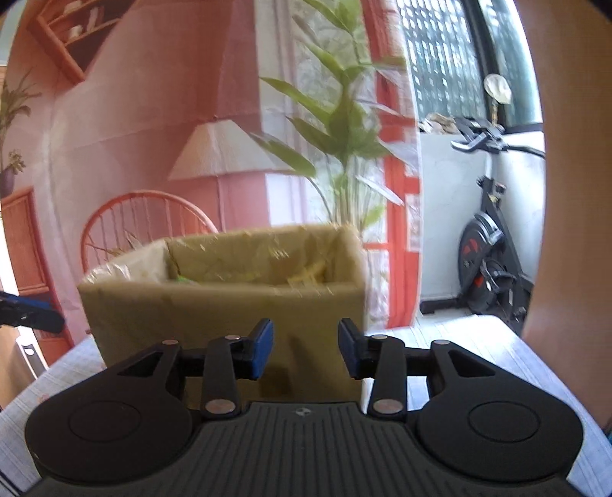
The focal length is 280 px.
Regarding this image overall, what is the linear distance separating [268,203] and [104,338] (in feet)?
1.498

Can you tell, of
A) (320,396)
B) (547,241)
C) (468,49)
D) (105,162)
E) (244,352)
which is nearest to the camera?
(244,352)

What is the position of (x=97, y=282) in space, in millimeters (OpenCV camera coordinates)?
(-206, 28, 231)

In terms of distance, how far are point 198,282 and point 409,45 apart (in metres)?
1.996

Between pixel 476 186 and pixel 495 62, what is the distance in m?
0.914

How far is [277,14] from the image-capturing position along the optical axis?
506 millimetres

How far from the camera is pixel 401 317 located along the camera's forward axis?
0.754m

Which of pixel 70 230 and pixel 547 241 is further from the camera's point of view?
pixel 70 230

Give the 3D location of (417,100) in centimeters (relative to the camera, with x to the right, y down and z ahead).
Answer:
(75.7, -101.2, 157.5)

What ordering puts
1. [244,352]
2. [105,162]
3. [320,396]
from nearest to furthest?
[244,352] < [320,396] < [105,162]

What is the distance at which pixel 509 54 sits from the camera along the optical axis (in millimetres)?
1075

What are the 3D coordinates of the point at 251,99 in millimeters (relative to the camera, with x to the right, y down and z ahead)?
(-112, -341, 559)

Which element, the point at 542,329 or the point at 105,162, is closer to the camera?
the point at 542,329

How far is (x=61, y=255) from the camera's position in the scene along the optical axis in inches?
22.18

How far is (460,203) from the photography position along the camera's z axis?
58.25 inches

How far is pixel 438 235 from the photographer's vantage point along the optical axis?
153.4 cm

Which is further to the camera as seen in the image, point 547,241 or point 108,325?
point 547,241

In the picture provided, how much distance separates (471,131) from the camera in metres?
1.060

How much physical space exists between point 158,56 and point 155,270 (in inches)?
20.31

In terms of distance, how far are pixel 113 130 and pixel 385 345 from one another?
0.714m

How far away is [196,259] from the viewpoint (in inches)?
16.55

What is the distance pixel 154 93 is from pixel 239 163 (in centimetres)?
27.5

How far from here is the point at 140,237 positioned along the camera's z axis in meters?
0.598
